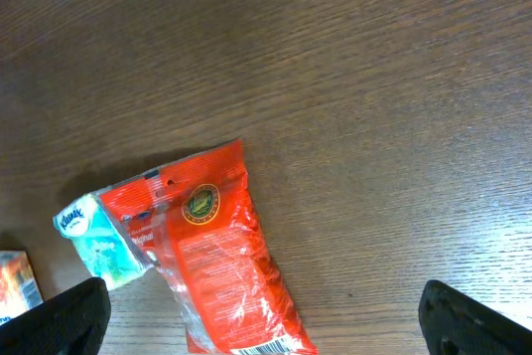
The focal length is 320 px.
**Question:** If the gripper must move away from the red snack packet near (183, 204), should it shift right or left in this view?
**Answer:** right

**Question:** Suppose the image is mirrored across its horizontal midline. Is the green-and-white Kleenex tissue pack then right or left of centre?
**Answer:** left

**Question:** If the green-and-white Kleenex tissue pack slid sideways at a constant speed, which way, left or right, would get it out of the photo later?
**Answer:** right

